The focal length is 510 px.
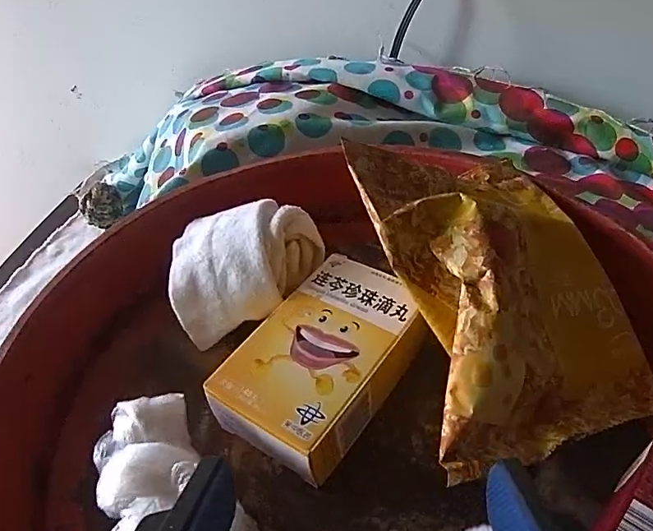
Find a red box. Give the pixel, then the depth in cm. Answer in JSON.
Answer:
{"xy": [648, 501], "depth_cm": 12.6}

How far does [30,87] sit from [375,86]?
20.52 inches

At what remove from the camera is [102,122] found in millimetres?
587

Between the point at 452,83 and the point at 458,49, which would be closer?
the point at 452,83

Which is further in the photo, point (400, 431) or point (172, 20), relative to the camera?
point (172, 20)

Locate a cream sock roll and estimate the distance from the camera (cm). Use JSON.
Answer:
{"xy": [236, 272], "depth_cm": 20.9}

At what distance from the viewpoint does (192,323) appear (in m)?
0.215

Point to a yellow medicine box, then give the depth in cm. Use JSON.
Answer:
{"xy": [319, 379], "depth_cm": 17.6}

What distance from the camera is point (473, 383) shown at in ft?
0.500

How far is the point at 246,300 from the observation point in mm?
209

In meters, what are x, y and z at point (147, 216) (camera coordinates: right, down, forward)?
(-0.093, -0.027, 0.252)

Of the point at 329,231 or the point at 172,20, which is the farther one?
the point at 172,20

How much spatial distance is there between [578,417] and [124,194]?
541mm

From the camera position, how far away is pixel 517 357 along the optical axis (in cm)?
15.8

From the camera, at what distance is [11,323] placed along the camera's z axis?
1.551 ft

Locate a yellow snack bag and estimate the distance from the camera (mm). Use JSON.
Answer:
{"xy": [517, 321], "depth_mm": 163}

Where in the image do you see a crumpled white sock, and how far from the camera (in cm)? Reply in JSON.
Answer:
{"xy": [139, 452], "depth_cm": 15.5}

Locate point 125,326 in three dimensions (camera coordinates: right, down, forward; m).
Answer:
(-0.104, 0.029, 0.245)

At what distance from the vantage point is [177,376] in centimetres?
22.0

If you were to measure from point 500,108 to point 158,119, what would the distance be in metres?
0.388

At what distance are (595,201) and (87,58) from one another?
22.00 inches

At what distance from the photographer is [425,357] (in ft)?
0.703
